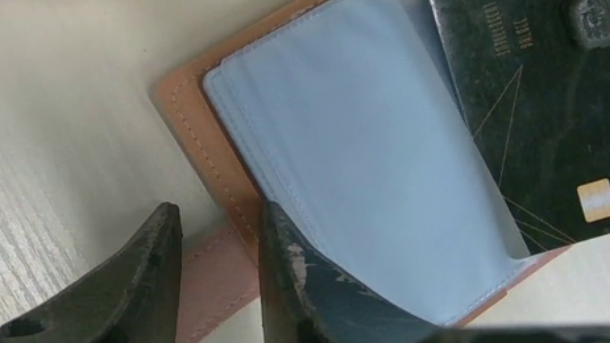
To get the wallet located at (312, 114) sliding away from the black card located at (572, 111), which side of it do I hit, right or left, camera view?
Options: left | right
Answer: right
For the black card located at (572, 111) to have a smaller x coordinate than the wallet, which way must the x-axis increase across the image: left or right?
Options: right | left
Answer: left
